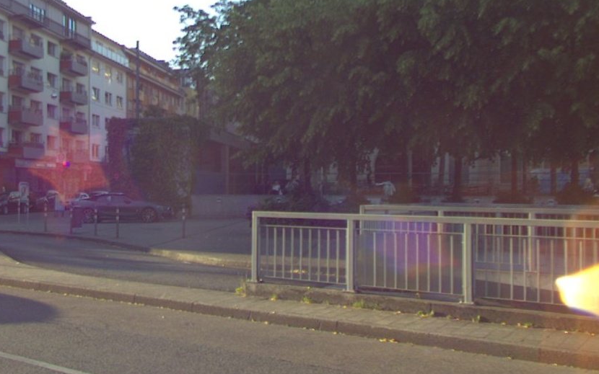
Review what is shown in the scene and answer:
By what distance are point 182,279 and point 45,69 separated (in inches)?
2148

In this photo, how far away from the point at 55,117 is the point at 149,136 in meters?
32.5

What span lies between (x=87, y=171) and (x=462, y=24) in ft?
182

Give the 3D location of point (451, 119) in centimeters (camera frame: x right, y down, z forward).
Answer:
(360, -163, 1896)

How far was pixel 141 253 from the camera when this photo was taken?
58.7 feet

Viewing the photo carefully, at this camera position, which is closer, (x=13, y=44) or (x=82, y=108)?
(x=13, y=44)

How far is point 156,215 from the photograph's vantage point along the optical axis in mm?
31602

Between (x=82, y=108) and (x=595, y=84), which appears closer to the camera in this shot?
(x=595, y=84)

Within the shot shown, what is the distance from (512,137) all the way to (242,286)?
10.1 metres

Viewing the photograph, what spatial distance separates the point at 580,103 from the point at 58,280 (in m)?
12.8

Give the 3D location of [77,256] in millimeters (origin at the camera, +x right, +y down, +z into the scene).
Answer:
(-5102, 1589, 16072)

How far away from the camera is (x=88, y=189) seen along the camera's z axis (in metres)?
71.3

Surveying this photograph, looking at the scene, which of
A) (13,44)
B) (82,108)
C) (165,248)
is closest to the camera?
(165,248)

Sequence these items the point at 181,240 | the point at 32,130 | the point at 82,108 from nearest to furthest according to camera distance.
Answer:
1. the point at 181,240
2. the point at 32,130
3. the point at 82,108

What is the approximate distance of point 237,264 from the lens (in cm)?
1446

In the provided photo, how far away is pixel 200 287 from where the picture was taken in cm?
1109

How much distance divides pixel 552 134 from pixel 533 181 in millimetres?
48660

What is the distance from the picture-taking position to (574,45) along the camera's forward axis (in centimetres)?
2010

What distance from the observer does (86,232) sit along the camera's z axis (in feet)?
84.6

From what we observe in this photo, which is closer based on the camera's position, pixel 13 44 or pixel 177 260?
pixel 177 260

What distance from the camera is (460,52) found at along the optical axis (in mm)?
18238

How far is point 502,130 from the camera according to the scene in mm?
19542

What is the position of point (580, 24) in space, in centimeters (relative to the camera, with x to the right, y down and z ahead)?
(618, -359, 1804)
